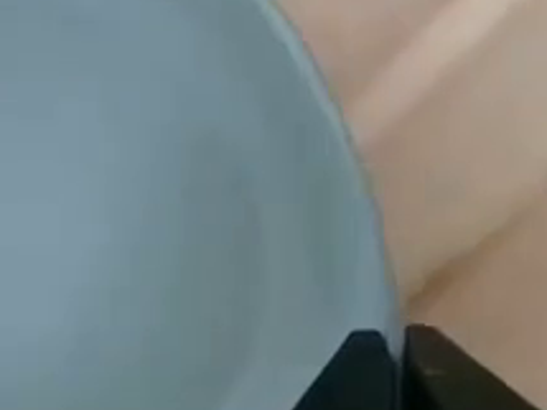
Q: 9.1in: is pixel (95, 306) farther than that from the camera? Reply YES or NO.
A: NO
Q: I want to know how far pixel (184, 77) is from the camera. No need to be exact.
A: 6in
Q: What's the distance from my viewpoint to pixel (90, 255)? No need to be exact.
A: 7in
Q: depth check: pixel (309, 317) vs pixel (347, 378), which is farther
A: pixel (309, 317)
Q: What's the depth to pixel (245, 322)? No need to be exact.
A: 6in
